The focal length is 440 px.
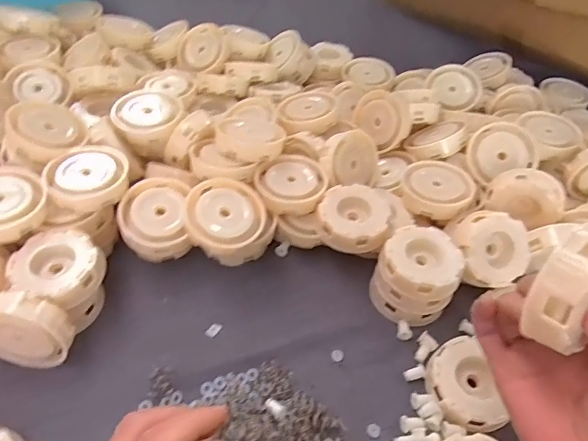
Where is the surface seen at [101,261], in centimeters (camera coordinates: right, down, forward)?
(-15.5, 3.3, 35.9)

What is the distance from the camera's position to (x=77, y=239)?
0.359 m

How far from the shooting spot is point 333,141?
0.433 metres

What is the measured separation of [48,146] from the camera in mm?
392

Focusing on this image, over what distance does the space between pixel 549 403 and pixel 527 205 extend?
231 mm

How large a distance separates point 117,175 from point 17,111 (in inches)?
4.22

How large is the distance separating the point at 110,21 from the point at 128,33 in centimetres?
2.5

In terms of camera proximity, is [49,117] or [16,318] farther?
[49,117]

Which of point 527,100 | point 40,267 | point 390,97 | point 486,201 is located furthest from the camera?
point 527,100

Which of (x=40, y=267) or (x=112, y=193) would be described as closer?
(x=40, y=267)

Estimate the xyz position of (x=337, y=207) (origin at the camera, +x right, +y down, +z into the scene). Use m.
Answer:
(0.039, -0.012, 0.398)

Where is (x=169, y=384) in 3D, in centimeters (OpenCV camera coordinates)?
(-9.4, 12.3, 33.4)

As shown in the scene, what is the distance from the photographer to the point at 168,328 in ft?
1.234

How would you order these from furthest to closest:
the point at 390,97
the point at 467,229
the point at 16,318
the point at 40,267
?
the point at 390,97, the point at 467,229, the point at 40,267, the point at 16,318

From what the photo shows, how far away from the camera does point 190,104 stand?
517 millimetres

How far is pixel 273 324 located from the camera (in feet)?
1.252

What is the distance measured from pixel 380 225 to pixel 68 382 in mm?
275

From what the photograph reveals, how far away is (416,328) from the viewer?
37.9 cm

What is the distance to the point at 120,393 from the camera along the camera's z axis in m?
0.333

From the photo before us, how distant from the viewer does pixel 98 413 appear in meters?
0.322

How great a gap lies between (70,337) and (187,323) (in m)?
0.090

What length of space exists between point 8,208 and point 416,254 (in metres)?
0.337

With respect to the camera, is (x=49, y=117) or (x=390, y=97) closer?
(x=49, y=117)
